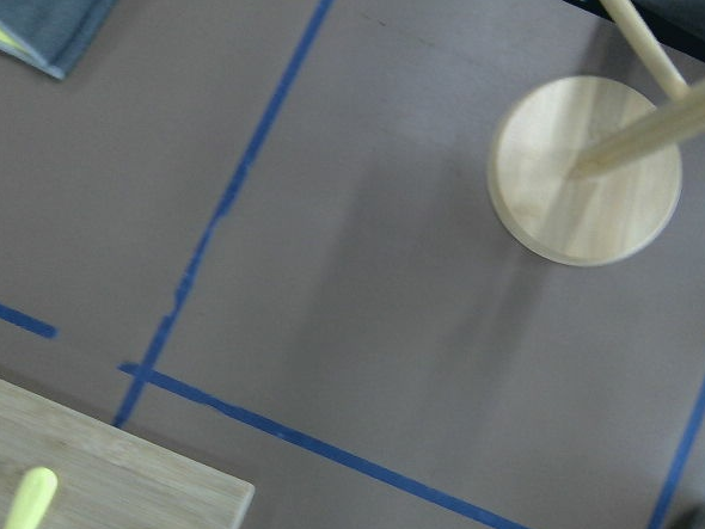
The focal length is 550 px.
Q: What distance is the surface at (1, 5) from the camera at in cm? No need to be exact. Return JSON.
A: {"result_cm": 41}
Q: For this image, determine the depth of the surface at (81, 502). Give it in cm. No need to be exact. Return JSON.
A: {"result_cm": 39}
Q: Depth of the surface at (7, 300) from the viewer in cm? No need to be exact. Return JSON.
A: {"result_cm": 41}
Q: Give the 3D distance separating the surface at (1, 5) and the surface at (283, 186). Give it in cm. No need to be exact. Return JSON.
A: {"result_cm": 25}
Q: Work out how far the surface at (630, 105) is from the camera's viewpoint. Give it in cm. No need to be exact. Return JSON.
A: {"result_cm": 42}
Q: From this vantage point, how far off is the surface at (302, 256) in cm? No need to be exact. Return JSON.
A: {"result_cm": 42}
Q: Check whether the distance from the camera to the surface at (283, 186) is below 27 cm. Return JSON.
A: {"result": false}
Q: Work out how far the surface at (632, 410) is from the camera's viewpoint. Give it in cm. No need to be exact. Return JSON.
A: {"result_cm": 41}
